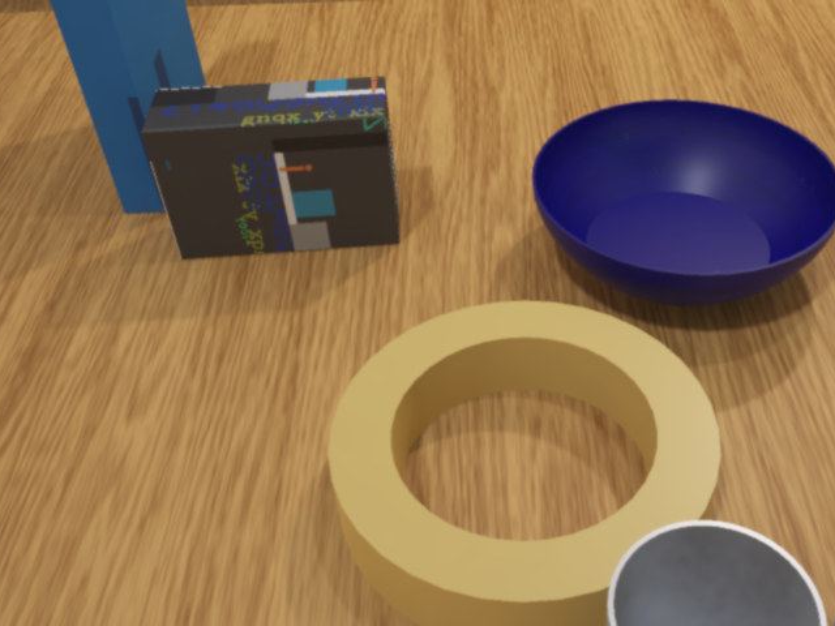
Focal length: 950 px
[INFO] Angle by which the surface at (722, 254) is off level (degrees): 0
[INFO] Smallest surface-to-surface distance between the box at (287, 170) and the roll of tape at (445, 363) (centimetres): 7
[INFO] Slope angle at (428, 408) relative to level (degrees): 90
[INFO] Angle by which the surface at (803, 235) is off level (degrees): 49
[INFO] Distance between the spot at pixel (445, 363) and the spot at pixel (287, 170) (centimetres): 11
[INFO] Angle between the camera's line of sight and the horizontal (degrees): 42
